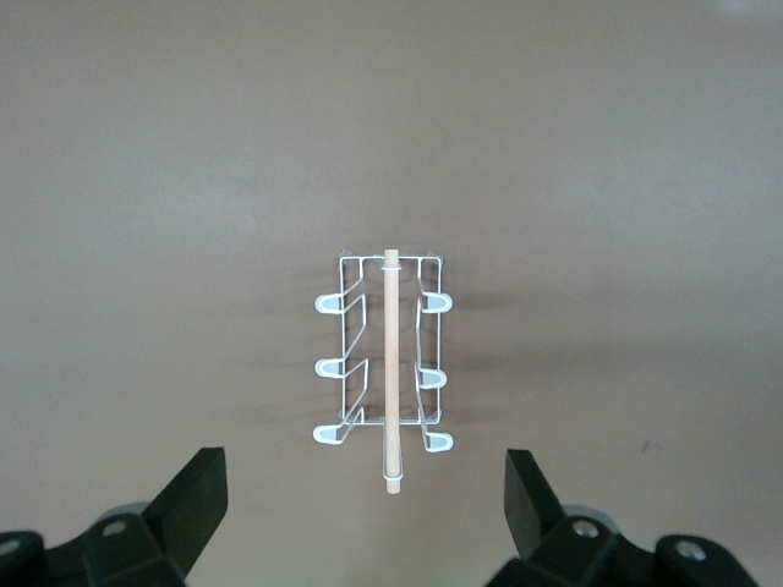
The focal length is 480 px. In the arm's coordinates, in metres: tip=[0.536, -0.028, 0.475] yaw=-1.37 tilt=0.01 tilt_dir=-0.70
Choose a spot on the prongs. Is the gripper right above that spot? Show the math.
Prongs: at (332, 302)
Where the gripper would land: (383, 336)
Error right in the image ≈ -0.052 m
Error up in the image ≈ 0.032 m
Image right, in the arm's axes = (cos(yaw), sin(yaw)) = (cos(-1.37), sin(-1.37)) = (0.199, -0.980)
Image up, in the arm's axes = (-sin(yaw), cos(yaw)) = (0.980, 0.199)
Move = error right × image right + error up × image up = -0.052 × (0.199, -0.980) + 0.032 × (0.980, 0.199) = (0.021, 0.057) m
Target = tip + move = (0.536, -0.028) + (0.021, 0.057) = (0.557, 0.029) m
Length of the move = √(0.021² + 0.057²) = 0.061 m
Lined up (within 0.02 m)? 0.061 ≥ 0.02, so no
